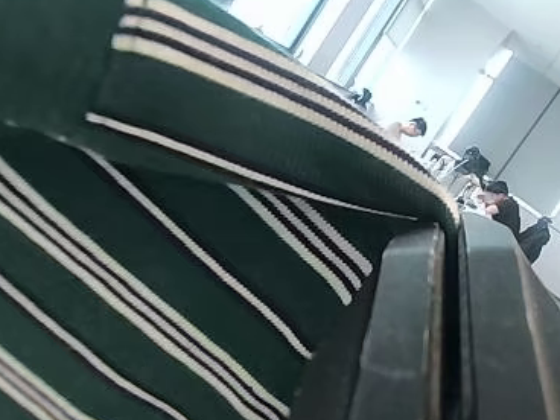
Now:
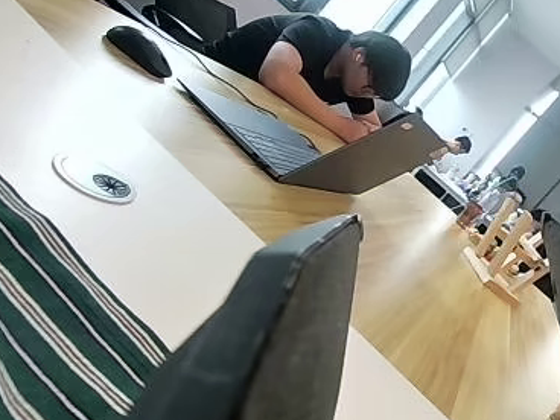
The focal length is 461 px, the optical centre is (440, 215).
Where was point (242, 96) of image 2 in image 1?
hidden
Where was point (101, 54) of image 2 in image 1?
out of view
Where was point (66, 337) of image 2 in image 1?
out of view
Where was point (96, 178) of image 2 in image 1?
out of view
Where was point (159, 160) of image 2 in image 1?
out of view
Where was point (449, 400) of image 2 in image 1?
out of view
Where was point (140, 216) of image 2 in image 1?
out of view
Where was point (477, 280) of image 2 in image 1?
hidden
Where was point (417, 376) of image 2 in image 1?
out of view
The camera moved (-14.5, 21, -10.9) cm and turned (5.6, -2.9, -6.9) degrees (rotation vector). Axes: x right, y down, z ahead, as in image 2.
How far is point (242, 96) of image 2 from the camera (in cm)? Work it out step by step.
In image 1: hidden, so can't triangulate
Estimated depth ≈ 98.7 cm
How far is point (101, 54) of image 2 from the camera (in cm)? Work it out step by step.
In image 1: out of view, so can't triangulate
Estimated depth ≈ 61.9 cm
